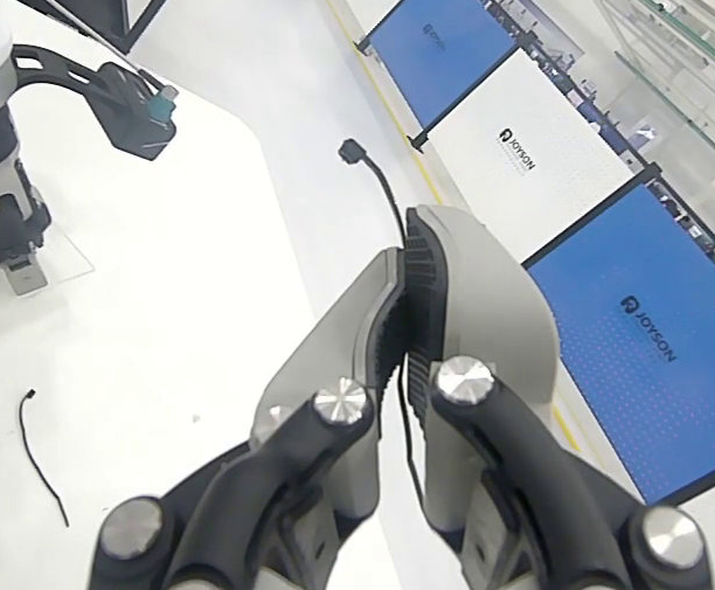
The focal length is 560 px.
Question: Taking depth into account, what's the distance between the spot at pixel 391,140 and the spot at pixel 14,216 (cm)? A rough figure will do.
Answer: about 389 cm

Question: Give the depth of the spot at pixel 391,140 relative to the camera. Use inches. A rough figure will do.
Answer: about 159 in

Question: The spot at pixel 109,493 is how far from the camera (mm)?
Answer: about 394 mm

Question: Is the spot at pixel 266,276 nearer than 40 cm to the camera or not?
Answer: no

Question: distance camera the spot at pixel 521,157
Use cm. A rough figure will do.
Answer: about 367 cm

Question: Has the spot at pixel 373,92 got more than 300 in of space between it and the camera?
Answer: no

